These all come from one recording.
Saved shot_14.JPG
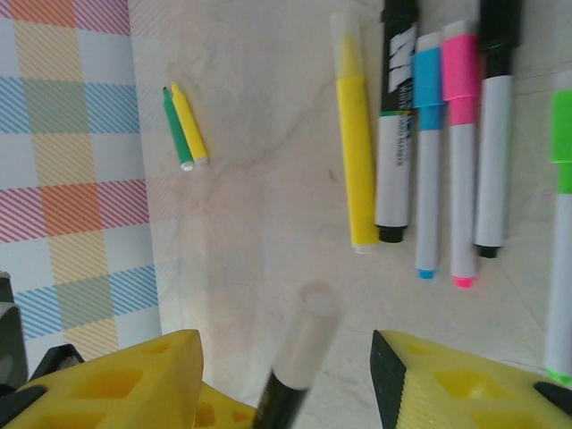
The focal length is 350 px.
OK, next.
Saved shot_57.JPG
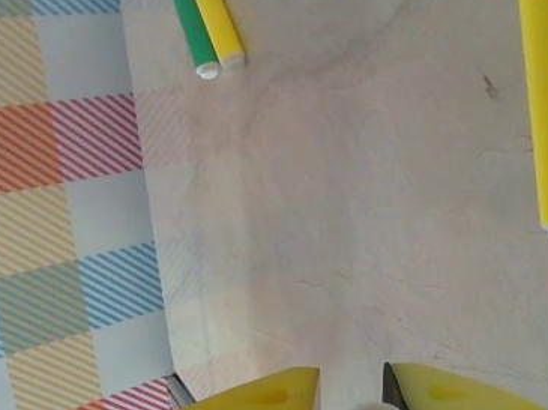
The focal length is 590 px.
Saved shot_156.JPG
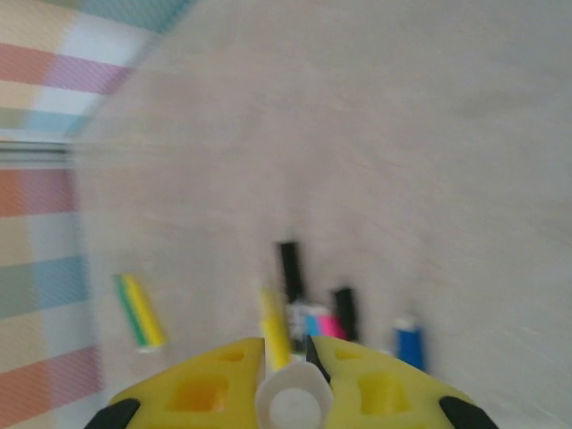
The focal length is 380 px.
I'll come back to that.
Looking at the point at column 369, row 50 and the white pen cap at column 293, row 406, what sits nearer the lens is the white pen cap at column 293, row 406.
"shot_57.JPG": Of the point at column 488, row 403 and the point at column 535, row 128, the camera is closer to the point at column 488, row 403.
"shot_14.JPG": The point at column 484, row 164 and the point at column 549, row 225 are 1.3 inches apart.
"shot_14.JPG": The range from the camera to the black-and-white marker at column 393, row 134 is 6.8 inches.
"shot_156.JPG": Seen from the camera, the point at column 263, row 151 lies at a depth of 12.0 inches.
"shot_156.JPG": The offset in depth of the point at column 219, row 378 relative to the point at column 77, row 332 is -25.1 inches.
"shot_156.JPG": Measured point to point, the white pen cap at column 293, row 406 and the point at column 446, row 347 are 7.0 inches apart.
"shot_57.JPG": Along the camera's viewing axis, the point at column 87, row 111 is 25.9 inches out.
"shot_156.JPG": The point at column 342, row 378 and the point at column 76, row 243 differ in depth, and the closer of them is the point at column 342, row 378.
